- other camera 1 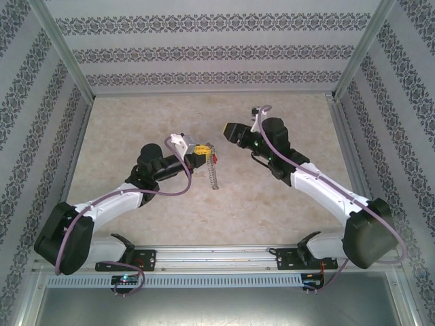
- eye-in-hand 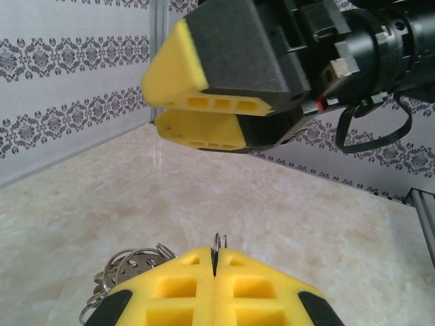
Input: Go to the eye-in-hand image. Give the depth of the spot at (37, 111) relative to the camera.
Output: 531 mm
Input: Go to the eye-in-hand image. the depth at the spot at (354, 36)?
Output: 146 mm
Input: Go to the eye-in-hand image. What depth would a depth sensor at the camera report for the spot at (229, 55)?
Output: 114 mm
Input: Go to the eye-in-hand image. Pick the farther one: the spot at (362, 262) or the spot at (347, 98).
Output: the spot at (362, 262)
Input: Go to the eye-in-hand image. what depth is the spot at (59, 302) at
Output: 310 mm
